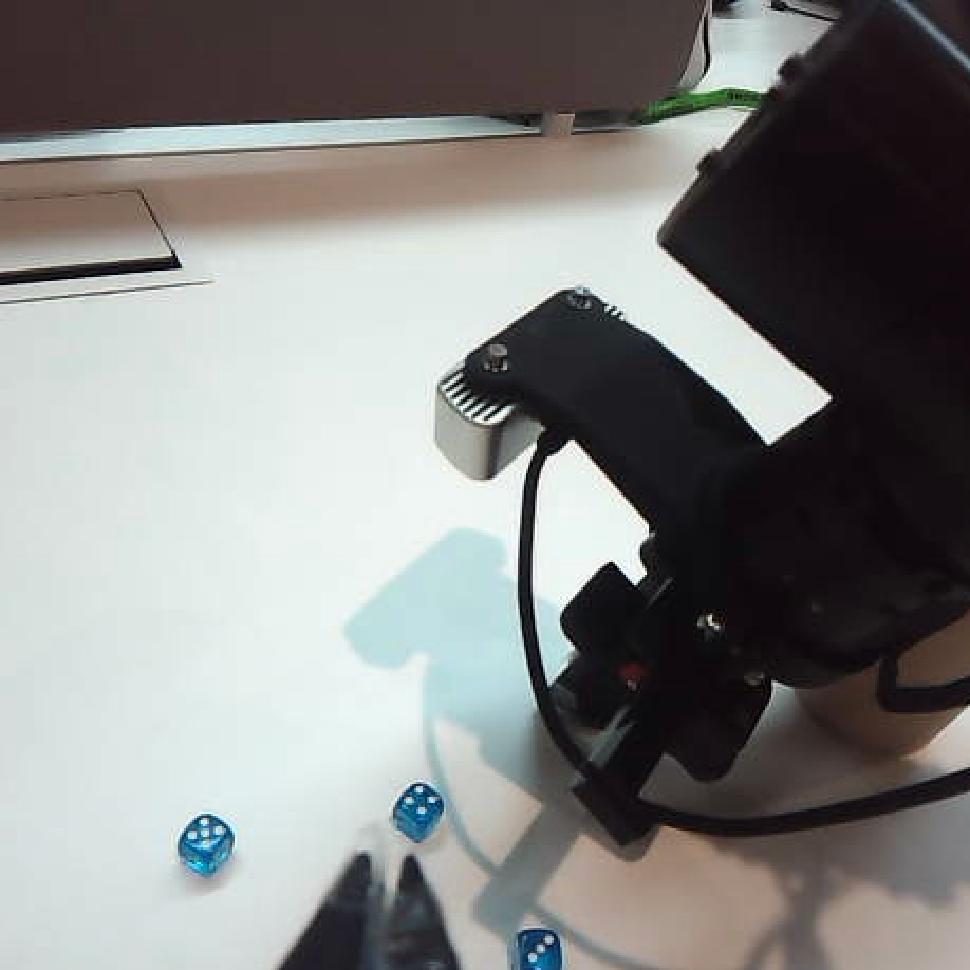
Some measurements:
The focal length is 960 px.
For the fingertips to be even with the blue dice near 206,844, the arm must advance 12 centimetres.
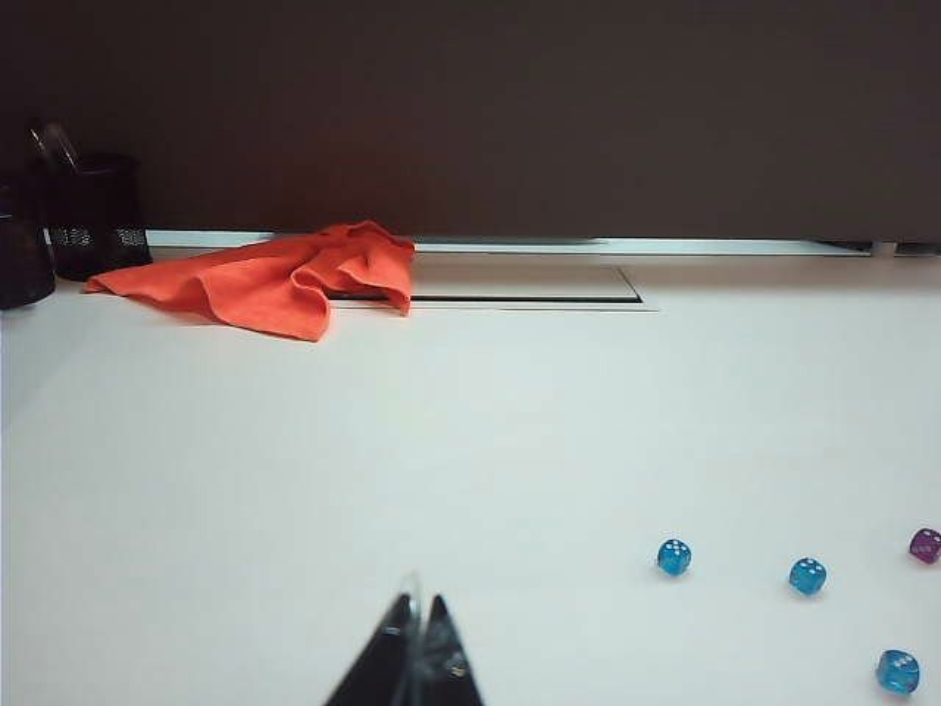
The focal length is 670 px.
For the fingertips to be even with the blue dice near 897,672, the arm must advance 11 centimetres.
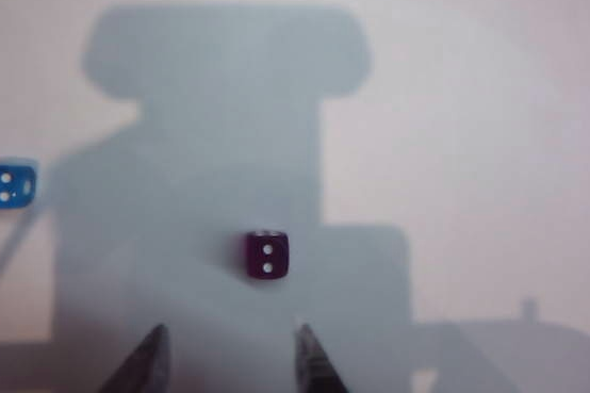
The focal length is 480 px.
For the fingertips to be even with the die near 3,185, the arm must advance 4 centimetres.
